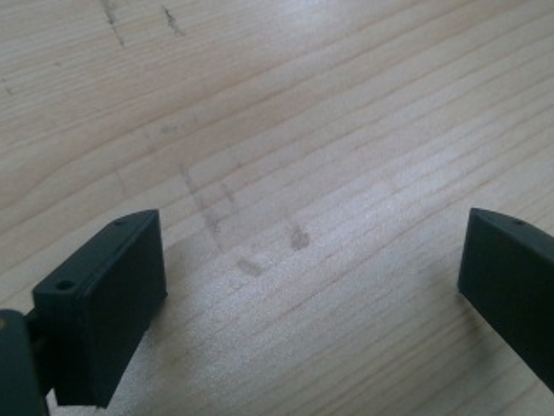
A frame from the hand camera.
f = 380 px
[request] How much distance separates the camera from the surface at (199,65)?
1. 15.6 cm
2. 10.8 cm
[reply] 1.
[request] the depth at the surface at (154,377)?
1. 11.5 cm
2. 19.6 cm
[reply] 1.
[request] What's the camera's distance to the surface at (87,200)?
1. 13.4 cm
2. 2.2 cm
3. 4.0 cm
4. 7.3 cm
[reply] 1.
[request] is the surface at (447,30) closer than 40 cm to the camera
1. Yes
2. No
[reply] 1.
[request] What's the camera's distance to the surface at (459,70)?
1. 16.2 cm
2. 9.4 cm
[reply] 1.
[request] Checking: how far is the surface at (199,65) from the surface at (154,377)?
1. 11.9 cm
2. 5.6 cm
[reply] 1.
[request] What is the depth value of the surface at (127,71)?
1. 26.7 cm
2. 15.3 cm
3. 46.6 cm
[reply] 2.
